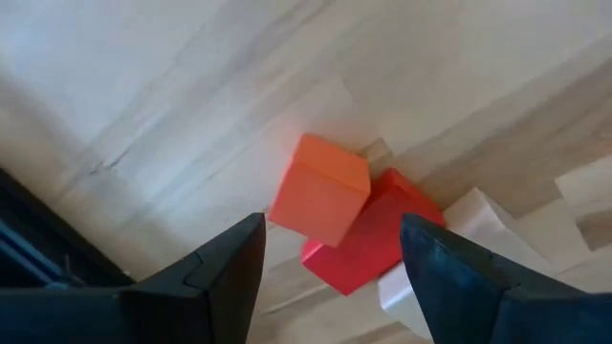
**Quick one: gripper-relative move to the red block at (x=372, y=243), all three components? Reply in plain English.**
Measured from the fingertips in the gripper frame, the red block at (x=372, y=243) lies 0.7 in to the right, 0.8 in down and 0.9 in forward.

**you need to point at the small orange cube at (x=320, y=189) - up or down in your camera picture? Reply in plain English.**
Judging by the wrist camera, the tool tip reaches alignment with the small orange cube at (x=320, y=189) by moving up.

**How far must the end effector move forward until its tips are level with the small orange cube at (x=320, y=189)? Reply in plain English.**
Depth-wise, along the approach, the small orange cube at (x=320, y=189) lies in front of the fingers by 0.4 in.

**how far should the hand go to the side and up or down to be in front of the pale block at (x=488, y=228)
Reply in plain English.**
For the TCP to aim directly at the pale block at (x=488, y=228), the required in-plane correction is 2.2 in to the right and 0.1 in down.

**How far must I translate sideways so my jaws align with the small orange cube at (x=320, y=189)? Reply in plain English.**
Taken left-right from the claw, the small orange cube at (x=320, y=189) is located 0.2 in to the left.

